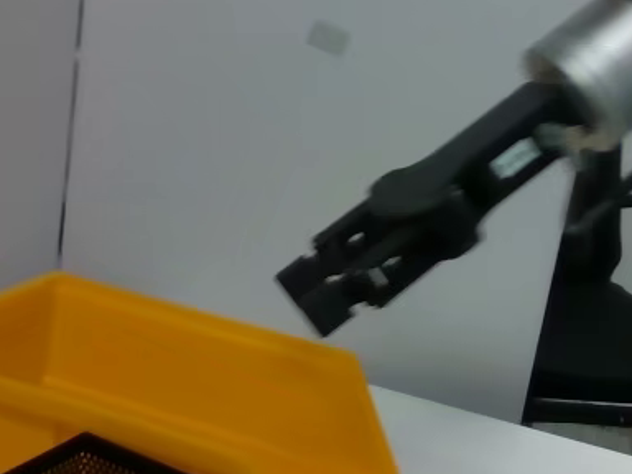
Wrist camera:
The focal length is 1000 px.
From the look of it, the can at (188, 410) is fifty-four centimetres from the camera.
Seen from the camera, pixel (433, 387) lies at a depth of eighty-three centimetres.
Between pixel (242, 354) and pixel (599, 68), the one that comes first in depth is pixel (599, 68).
A straight line from pixel (101, 333) to pixel (17, 290) would be five centimetres long.
From the viewpoint of this photo, pixel (399, 88) is seventy-eight centimetres away.
Between pixel (415, 45) and pixel (101, 333), the one more in the foreground is pixel (101, 333).
